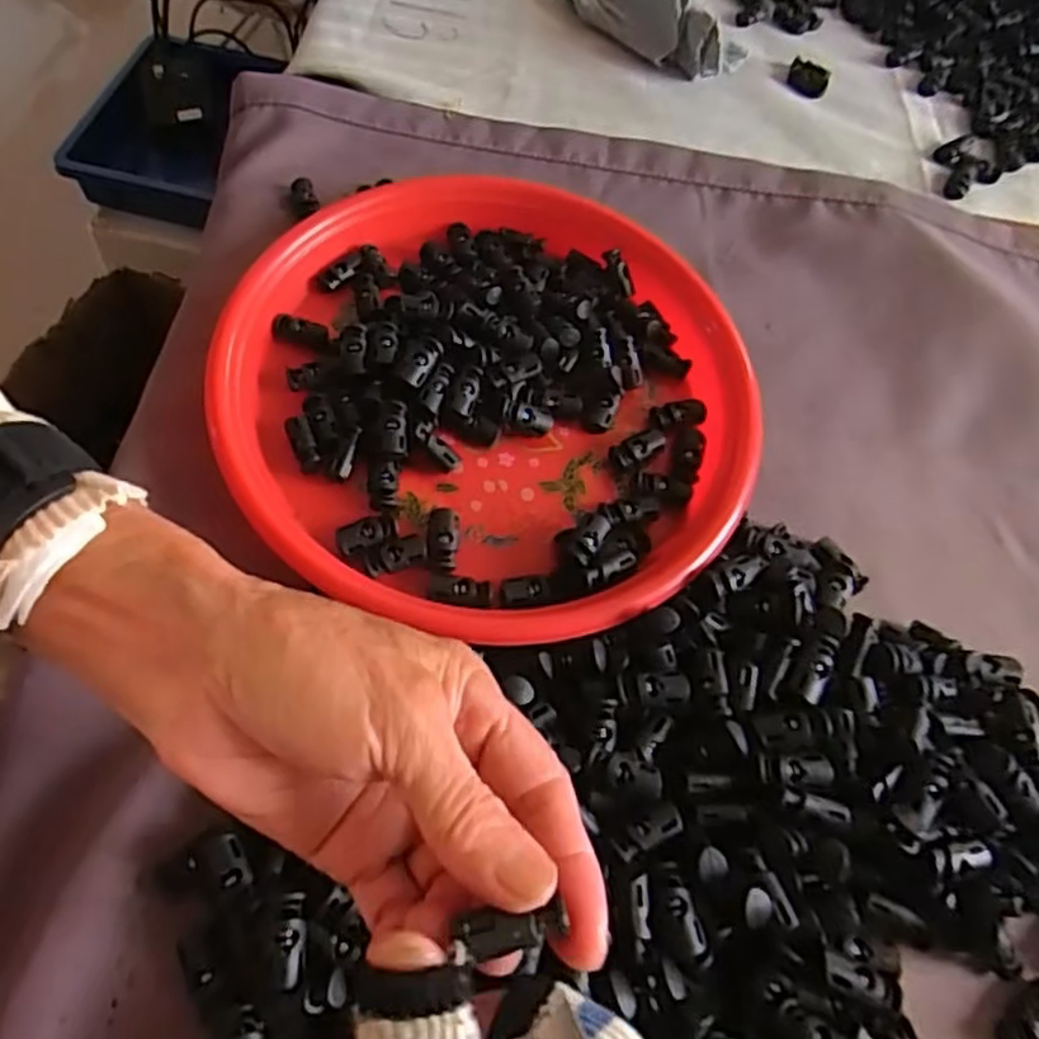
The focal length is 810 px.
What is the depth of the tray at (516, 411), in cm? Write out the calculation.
Opposite edges: (203, 408), (761, 408)
Actual size ≈ 27.5 cm
Apparent size = 761 - 203 = 558 px
Distance = focal length * actual size / apparent size = 810 * 27.5 / 558 = 39.9 cm
